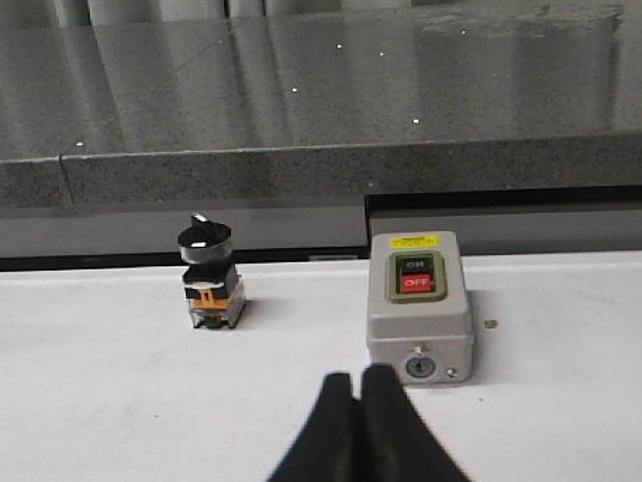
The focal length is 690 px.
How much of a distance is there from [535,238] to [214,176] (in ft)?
0.803

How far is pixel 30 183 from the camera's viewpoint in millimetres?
531

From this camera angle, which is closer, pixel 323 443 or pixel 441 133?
pixel 323 443

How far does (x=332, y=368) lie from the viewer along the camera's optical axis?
16.53 inches

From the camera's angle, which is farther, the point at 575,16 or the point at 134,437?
the point at 575,16

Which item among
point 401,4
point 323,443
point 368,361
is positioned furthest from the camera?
point 401,4

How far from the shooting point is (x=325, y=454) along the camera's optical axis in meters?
0.085

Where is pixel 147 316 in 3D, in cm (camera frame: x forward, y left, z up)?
(49.5, 12.2, -5.3)

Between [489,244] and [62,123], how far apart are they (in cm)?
36.9

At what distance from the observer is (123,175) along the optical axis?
20.45 inches

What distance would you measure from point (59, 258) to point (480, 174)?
13.58 inches

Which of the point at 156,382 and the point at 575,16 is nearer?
the point at 156,382

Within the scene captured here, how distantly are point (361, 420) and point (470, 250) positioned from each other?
1.478 feet

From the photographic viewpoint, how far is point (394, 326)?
0.378 m

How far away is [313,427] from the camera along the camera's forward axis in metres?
0.092

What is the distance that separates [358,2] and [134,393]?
0.819m

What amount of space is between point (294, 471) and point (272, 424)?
1.020 feet

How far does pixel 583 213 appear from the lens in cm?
50.4

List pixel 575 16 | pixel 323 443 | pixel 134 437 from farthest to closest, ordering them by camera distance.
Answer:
pixel 575 16
pixel 134 437
pixel 323 443

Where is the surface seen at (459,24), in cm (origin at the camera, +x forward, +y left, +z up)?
(86.3, -17.4, 27.1)

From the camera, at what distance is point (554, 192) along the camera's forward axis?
49.9 cm

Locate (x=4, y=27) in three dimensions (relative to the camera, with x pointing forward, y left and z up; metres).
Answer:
(1.132, 0.501, 0.339)

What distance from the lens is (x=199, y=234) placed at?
17.76 inches
